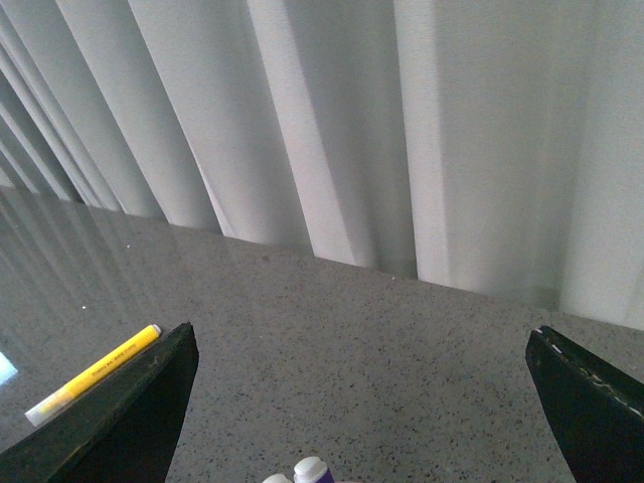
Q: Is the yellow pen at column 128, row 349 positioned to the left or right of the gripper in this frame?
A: left
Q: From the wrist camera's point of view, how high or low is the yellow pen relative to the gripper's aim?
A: 22.4 centimeters down
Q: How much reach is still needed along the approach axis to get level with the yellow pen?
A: 22.1 centimeters
